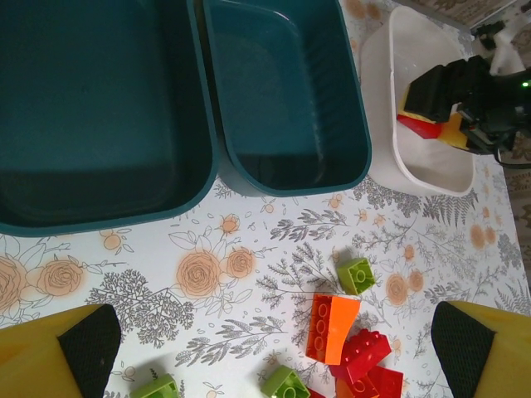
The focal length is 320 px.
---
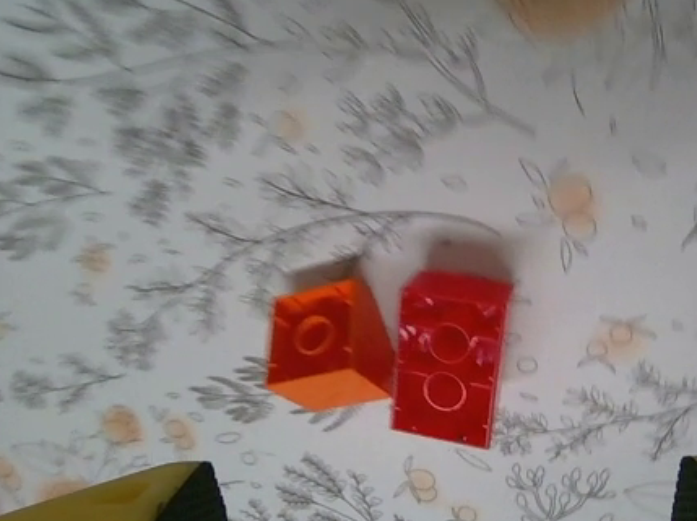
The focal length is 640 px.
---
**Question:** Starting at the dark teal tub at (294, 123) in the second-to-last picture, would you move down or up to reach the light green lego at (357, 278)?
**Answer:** Down

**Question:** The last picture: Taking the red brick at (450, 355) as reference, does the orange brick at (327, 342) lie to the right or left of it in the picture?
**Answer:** Left

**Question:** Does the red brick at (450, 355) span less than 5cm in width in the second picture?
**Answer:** Yes

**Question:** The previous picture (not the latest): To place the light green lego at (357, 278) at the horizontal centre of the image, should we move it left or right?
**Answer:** Left

